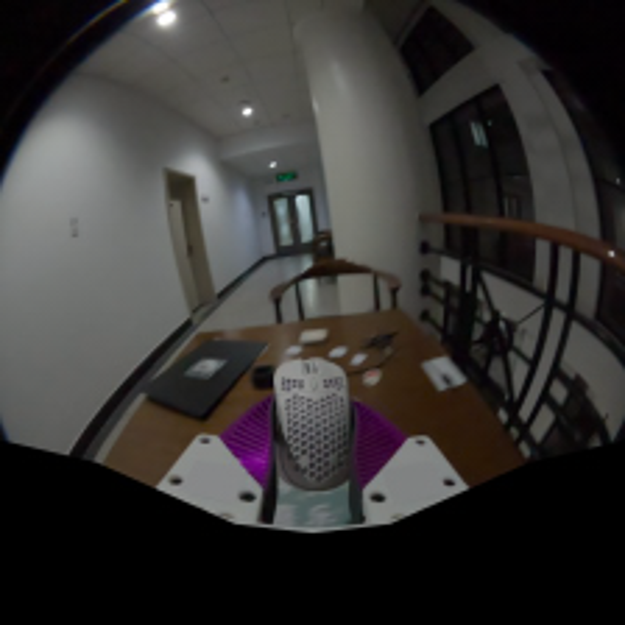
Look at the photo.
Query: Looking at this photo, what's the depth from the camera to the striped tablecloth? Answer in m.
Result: I don't see the striped tablecloth anywhere in the frame.
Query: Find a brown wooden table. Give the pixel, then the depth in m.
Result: <419, 378>, 0.45 m
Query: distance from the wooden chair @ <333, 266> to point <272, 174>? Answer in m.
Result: The segment joining the wooden chair @ <333, 266> and point <272, 174> has a length of 5.98 m.
